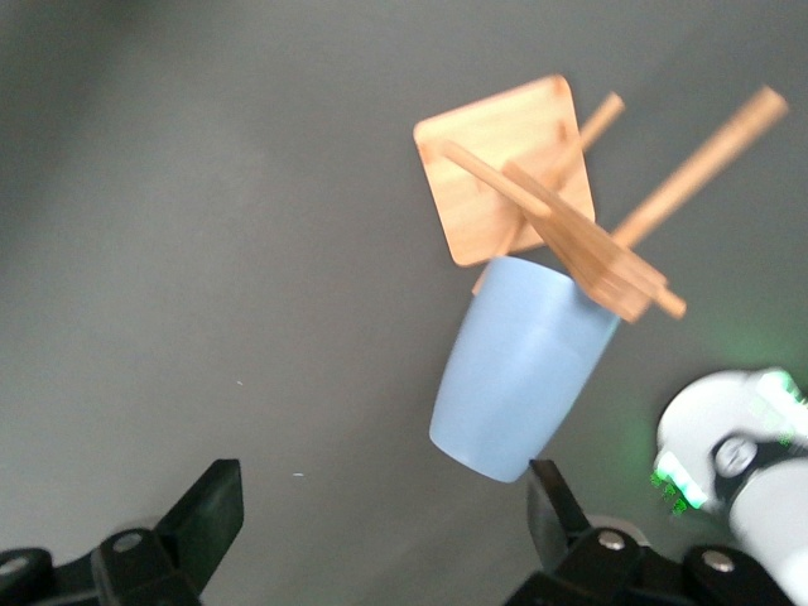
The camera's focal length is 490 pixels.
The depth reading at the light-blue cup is 24.1 cm.
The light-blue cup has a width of 6.9 cm.
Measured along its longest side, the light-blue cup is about 11.2 cm.
